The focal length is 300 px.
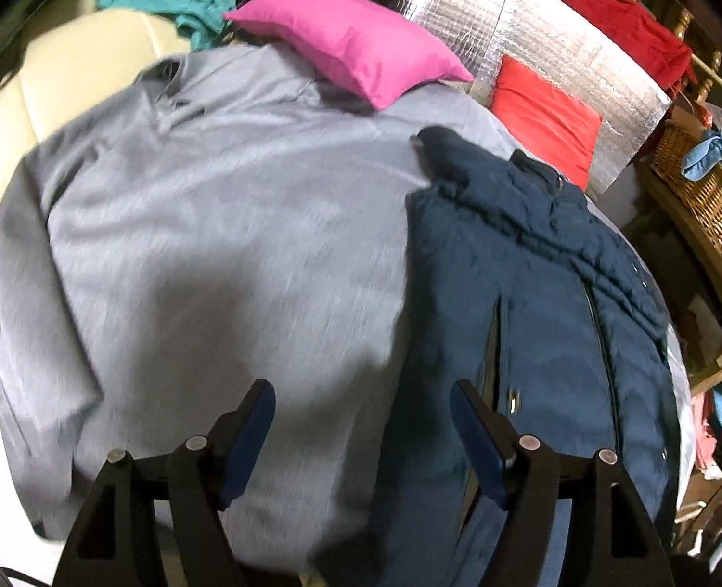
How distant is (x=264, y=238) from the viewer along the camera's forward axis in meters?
0.199

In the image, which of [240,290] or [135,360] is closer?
[135,360]

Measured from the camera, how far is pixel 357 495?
12.6cm

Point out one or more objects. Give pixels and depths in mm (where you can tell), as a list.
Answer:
- cream seat [72,87]
- pink pillow [360,39]
- red pillow [544,116]: 650 mm
- grey bed cover [215,265]: 178 mm
- navy padded jacket [528,313]: 197 mm
- wicker basket [698,188]

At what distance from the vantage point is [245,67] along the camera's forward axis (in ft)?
1.169

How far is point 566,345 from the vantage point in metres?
0.190

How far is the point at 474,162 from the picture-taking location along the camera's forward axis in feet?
0.945

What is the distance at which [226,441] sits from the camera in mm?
69

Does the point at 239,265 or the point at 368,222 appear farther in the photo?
the point at 368,222

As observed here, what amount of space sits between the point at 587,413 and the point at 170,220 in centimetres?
34.7

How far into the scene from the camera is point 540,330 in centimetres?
18.9

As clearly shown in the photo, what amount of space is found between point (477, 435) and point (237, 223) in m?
0.202

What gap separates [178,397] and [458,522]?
0.514 ft

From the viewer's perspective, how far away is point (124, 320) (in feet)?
0.457

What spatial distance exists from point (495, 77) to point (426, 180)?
0.810 meters

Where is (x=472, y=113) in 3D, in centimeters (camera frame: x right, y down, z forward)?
(23.6, -38.5, 51.1)

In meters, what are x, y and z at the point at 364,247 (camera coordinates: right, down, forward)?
(0.002, -0.034, 0.215)

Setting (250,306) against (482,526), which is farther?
(250,306)
